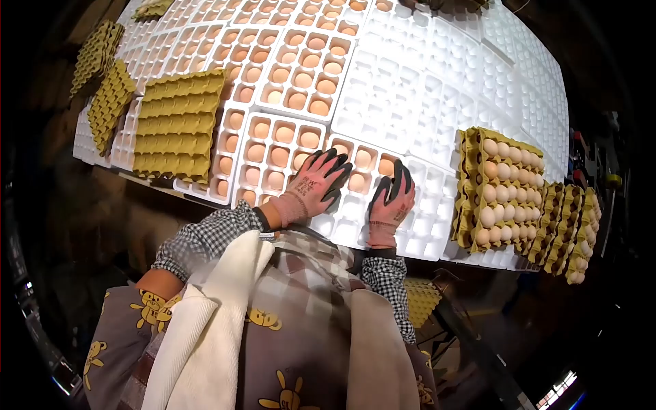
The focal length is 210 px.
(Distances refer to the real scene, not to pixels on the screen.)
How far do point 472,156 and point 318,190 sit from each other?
36.7cm

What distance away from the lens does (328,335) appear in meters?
0.169

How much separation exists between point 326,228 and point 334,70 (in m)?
0.394

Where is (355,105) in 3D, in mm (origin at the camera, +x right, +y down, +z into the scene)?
(79, -251, 479)

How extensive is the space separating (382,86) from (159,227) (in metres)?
1.653

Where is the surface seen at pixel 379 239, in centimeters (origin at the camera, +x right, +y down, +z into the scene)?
(10.8, 6.6, 39.0)

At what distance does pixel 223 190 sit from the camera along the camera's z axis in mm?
489

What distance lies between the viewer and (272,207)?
0.370m

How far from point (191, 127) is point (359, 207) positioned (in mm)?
452

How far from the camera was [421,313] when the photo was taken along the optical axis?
3.584ft

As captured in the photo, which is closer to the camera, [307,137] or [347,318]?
[347,318]

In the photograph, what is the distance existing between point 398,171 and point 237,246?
0.313m

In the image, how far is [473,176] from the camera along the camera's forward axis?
0.398m

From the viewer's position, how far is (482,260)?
0.510 meters

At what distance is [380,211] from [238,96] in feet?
1.412

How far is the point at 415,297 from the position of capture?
105.8 centimetres

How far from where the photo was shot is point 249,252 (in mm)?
198

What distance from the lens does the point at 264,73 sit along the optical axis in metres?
0.408

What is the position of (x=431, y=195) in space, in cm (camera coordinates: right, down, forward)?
(28.9, -2.6, 51.2)
